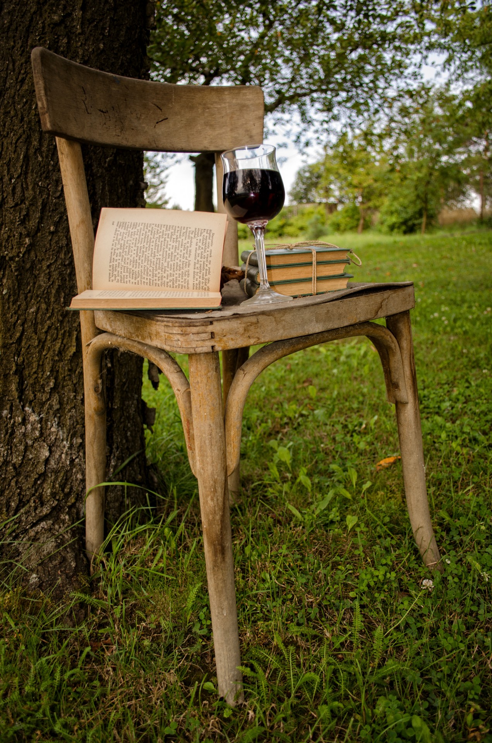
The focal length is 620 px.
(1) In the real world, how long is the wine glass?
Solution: 18.7 cm
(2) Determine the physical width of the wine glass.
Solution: 7.1 cm
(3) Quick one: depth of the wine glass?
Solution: 72.7 cm
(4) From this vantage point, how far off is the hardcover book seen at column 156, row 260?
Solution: 69.3 cm
